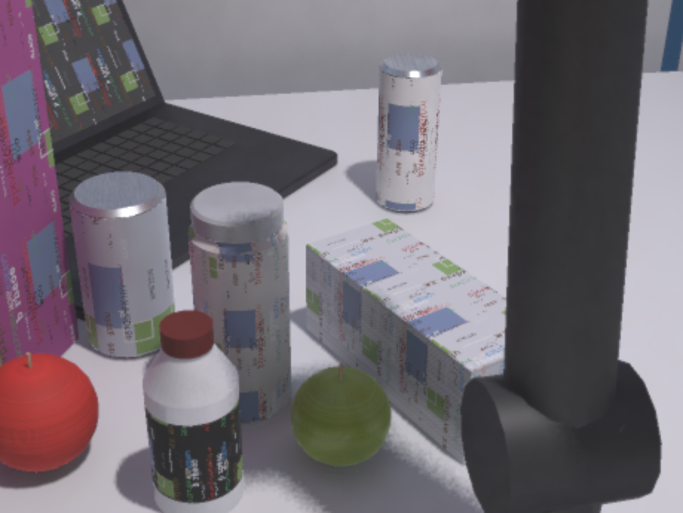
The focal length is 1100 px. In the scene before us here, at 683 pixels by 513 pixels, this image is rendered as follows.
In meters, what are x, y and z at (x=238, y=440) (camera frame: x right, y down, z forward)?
(-0.061, 0.109, 0.645)

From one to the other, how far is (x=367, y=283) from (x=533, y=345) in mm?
263

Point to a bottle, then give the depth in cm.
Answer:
(193, 421), 61.2 cm

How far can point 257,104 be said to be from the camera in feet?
3.959

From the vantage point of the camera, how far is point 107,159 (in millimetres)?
1053

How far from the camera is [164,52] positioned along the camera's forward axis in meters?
1.269

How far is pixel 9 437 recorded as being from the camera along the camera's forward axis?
649 millimetres

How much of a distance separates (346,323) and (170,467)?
7.45 inches

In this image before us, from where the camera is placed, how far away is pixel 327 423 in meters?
0.661

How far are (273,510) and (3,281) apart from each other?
0.231 meters

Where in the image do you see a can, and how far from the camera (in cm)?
[407, 131], 94.6 cm

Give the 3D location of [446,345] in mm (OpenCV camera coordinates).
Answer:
(65, 55, 681)

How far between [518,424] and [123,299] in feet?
1.168

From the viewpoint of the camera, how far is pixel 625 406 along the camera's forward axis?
0.509 m

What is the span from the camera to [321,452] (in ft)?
2.197

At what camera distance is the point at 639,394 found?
513mm
